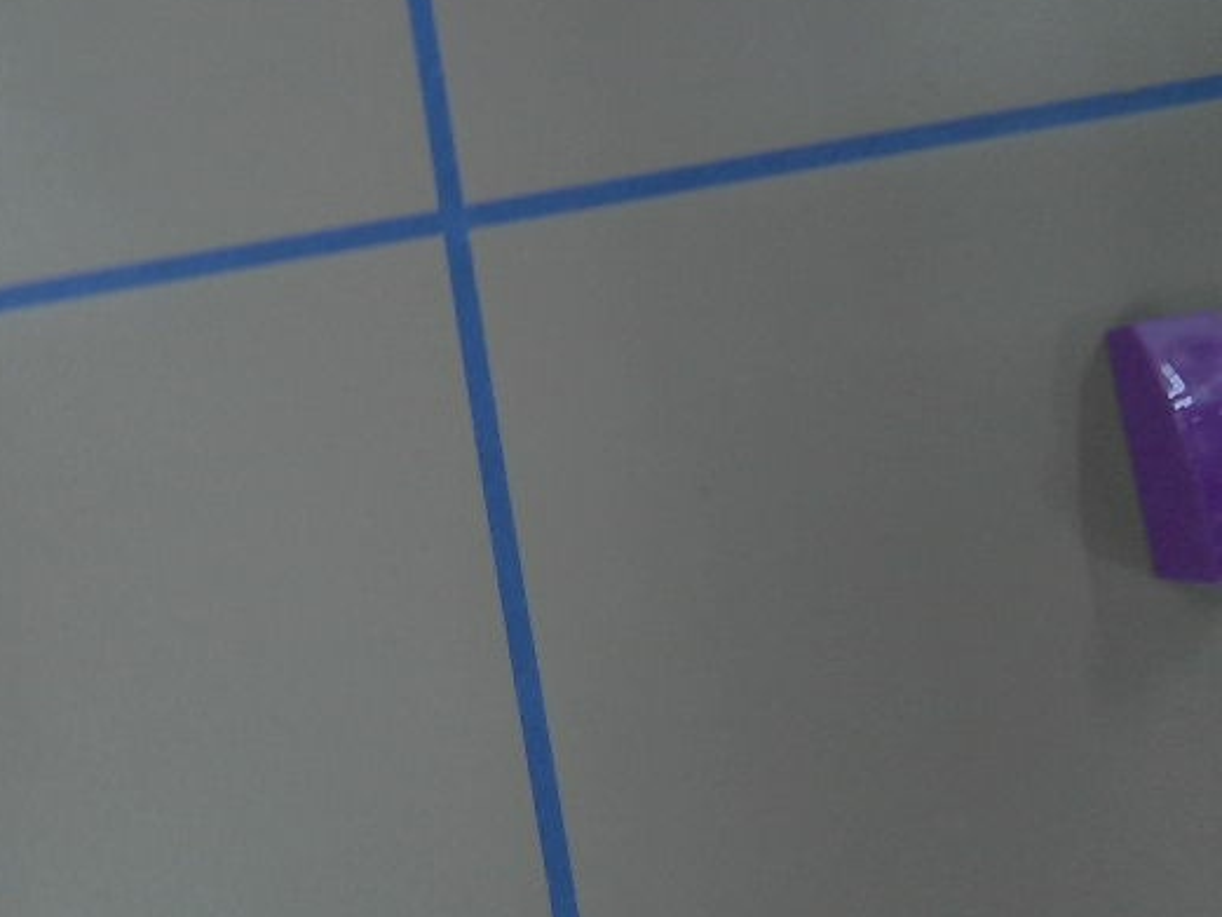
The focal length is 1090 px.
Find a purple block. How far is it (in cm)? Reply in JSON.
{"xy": [1166, 362], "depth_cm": 39.1}
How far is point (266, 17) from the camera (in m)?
0.443
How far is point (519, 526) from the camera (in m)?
0.419
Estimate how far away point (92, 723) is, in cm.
41.9
